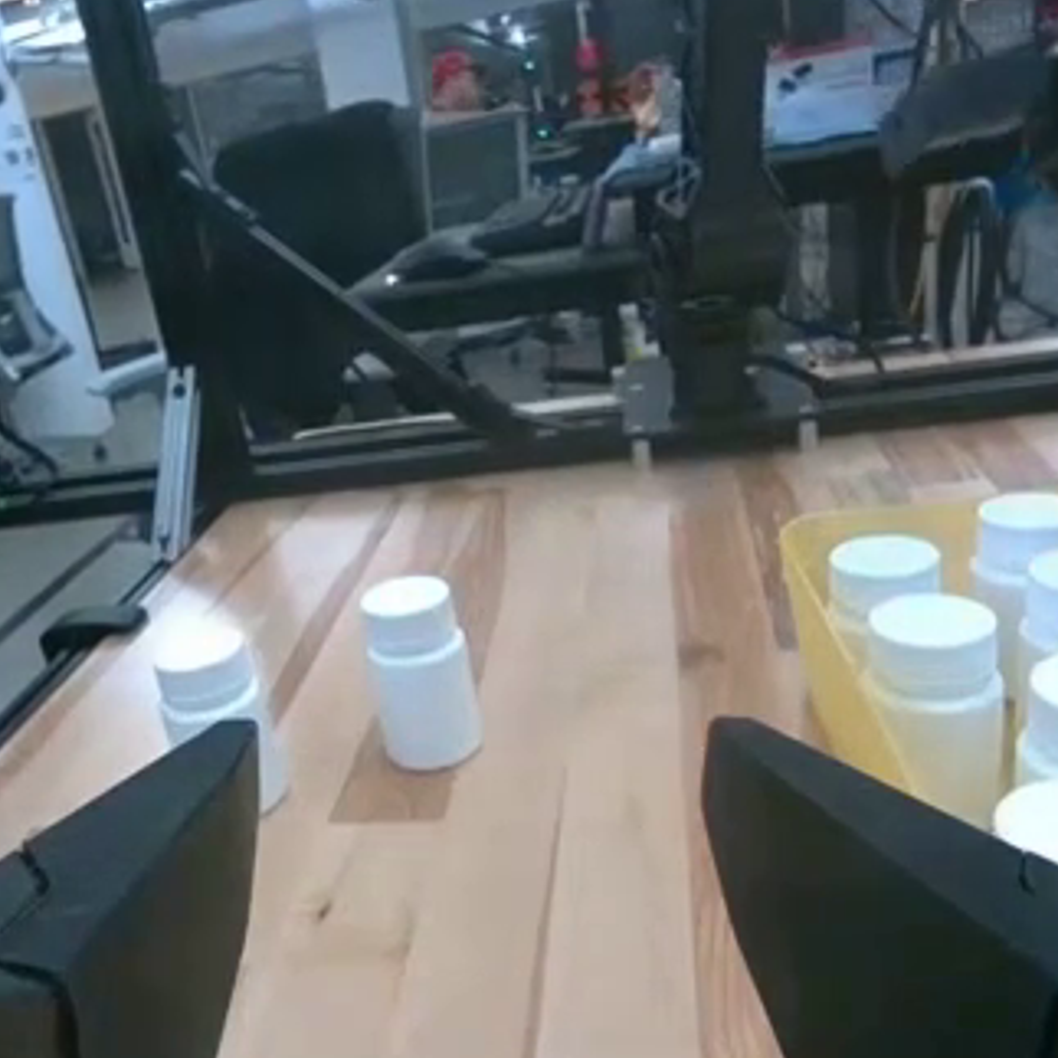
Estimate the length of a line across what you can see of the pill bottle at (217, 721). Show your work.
True size ≈ 4.0 cm
Endpoints: (168, 737), (268, 706)
Size in pixels = sqrt((268 - 168)^2 + (737 - 706)^2) = 105 px
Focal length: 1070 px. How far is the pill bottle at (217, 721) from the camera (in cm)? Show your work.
Distance = focal length * true size / size in pixels = 1070 * 4.0 / 105 = 40.8 cm
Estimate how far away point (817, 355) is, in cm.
77.7
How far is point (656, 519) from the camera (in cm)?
62.9
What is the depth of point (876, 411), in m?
0.70
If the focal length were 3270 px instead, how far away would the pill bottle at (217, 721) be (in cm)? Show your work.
Distance = focal length * true size / size in pixels = 3270 * 4.0 / 105 = 124.6 cm
